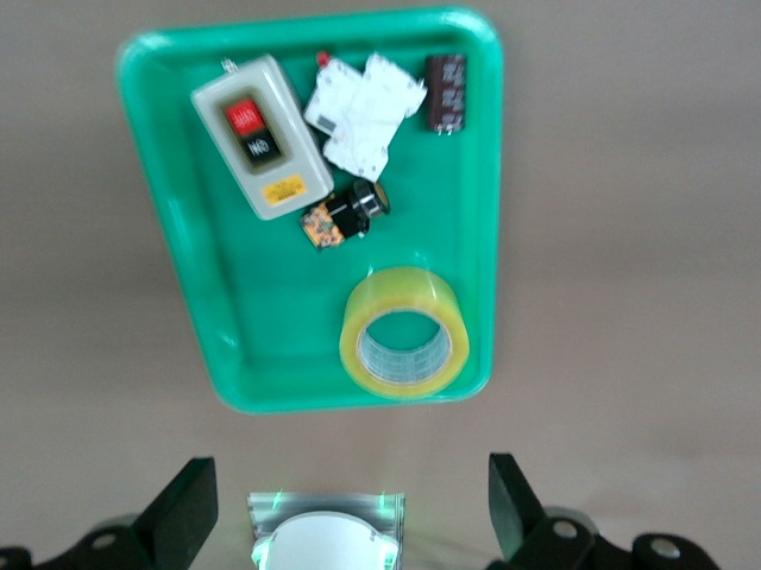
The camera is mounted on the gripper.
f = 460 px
the tape width across: 0.10 m
